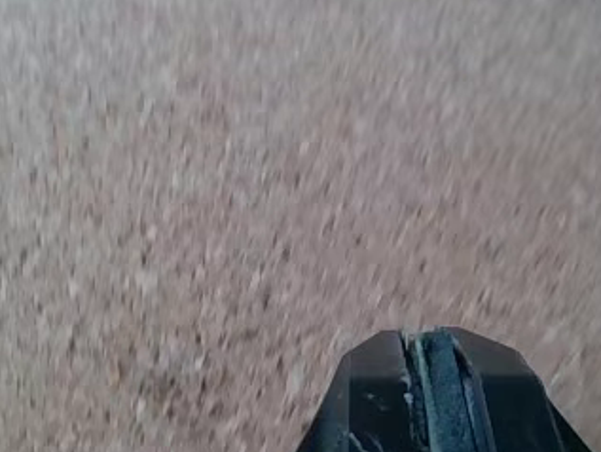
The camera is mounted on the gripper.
What is the true 3D distance from the spot at pixel 120,76 to the spot at pixel 391,325, in cm? Return JSON.
=> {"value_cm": 8.2}
What's the depth to the spot at pixel 162,268, in cm? Return JSON.
=> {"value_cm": 13.6}
The spot at pixel 291,6 or the spot at pixel 165,236, which one's closer? Return JSON.
=> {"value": "spot at pixel 165,236"}
